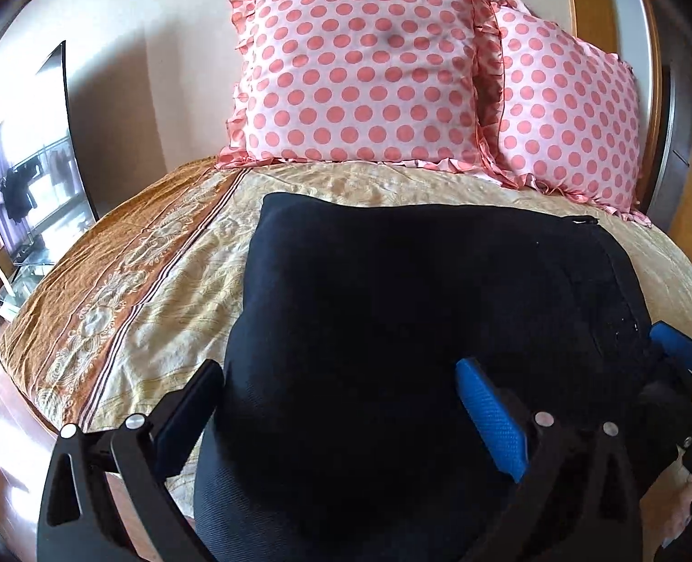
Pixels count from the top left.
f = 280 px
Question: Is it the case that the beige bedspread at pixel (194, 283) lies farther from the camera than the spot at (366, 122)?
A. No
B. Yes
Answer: A.

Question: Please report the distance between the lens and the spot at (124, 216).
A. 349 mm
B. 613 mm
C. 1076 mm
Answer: A.

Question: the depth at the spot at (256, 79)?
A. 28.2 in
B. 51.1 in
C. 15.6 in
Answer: C.

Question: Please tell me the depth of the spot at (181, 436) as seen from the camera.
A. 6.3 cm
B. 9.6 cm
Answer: A.

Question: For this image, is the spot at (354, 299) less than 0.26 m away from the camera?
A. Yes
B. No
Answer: A.

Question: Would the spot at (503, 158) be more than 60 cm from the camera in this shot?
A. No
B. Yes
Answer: A.

